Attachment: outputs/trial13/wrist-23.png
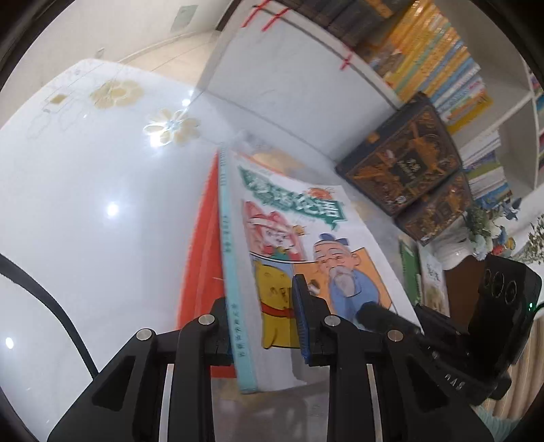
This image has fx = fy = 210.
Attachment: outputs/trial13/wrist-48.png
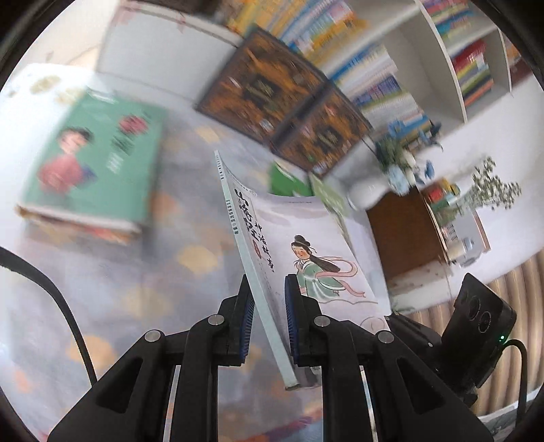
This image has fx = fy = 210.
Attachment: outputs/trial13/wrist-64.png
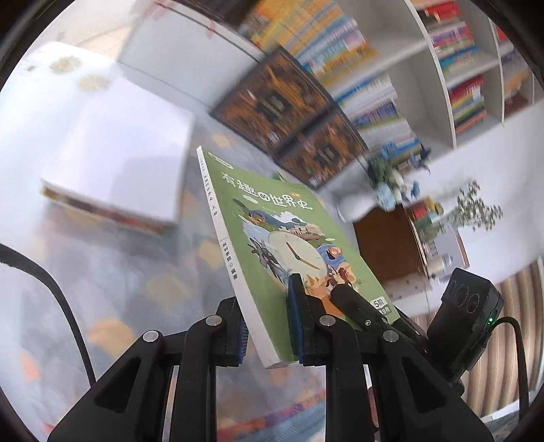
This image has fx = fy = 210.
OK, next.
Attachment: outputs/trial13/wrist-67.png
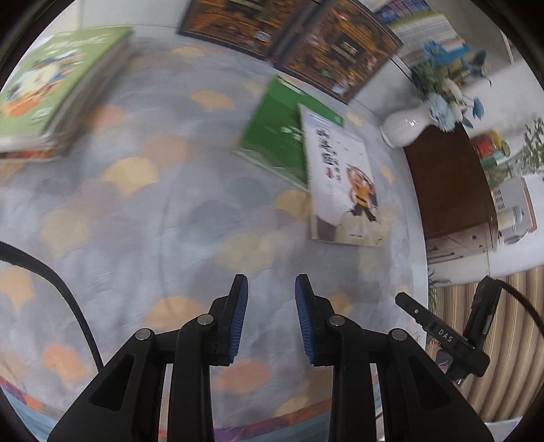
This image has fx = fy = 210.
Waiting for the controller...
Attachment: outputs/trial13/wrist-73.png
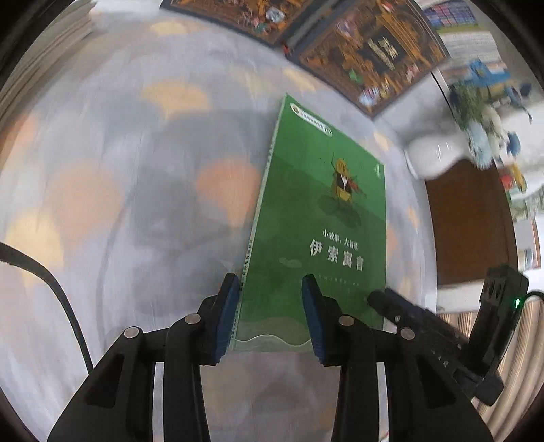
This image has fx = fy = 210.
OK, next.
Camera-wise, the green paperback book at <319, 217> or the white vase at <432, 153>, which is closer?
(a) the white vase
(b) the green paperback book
(b) the green paperback book
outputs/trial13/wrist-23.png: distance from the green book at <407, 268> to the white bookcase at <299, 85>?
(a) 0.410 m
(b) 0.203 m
(a) 0.410 m
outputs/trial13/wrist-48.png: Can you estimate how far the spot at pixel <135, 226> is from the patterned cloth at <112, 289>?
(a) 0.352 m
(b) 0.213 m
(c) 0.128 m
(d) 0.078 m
(d) 0.078 m
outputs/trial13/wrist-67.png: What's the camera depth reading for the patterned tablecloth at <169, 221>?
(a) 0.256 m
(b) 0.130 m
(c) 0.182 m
(c) 0.182 m
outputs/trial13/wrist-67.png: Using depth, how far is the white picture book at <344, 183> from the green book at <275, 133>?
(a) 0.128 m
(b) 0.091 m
(a) 0.128 m
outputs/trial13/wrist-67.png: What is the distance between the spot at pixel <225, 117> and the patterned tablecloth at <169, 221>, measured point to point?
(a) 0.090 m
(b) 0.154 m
(b) 0.154 m
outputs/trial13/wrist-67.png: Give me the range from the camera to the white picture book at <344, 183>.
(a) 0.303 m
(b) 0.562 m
(a) 0.303 m
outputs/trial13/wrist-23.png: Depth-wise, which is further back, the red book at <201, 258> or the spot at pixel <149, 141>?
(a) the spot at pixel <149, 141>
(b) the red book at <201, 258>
(a) the spot at pixel <149, 141>
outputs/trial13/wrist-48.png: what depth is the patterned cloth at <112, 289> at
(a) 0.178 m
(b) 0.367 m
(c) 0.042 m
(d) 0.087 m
(a) 0.178 m
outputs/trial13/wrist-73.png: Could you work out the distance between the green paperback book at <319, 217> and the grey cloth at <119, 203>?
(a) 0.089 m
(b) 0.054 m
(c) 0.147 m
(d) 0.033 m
(c) 0.147 m
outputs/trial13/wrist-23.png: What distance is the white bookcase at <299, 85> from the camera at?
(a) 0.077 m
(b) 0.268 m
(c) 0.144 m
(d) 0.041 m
(b) 0.268 m
